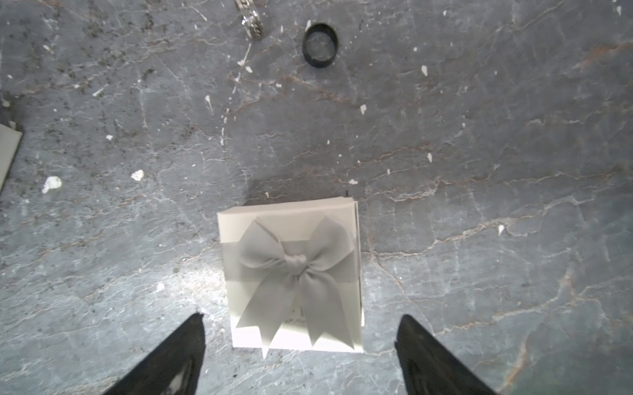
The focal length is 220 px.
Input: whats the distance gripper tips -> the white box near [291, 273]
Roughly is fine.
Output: 1 inch
